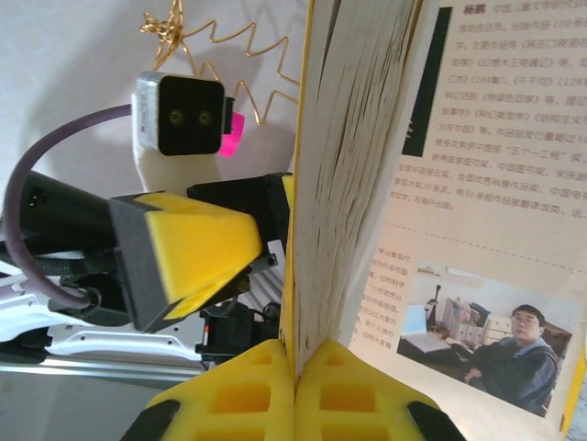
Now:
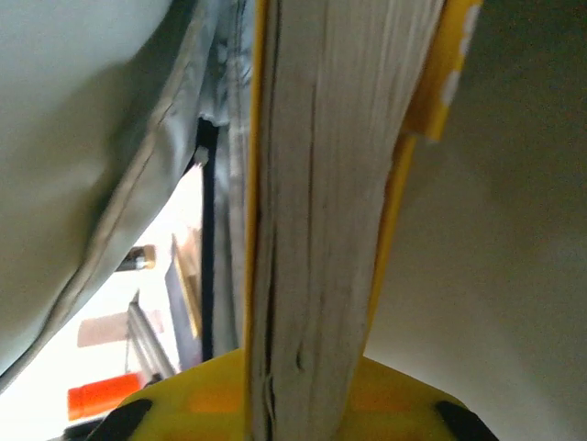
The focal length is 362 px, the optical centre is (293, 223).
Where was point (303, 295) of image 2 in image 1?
moved
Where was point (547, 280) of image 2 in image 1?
out of view
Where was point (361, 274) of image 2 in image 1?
moved
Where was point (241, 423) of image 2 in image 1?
on the gripper
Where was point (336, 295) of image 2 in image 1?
moved
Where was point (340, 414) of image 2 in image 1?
on the gripper
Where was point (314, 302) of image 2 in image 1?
moved
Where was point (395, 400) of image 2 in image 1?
on the gripper
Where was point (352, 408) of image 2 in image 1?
on the gripper
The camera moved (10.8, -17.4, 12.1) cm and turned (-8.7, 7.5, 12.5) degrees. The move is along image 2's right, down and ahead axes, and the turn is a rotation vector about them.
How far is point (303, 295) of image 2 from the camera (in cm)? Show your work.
Match in image 1: it moved, so can't triangulate
Depth by eye ≈ 6.1 cm
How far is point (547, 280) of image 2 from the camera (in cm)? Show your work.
Match in image 1: out of view, so can't triangulate
Depth by eye ≈ 12.6 cm
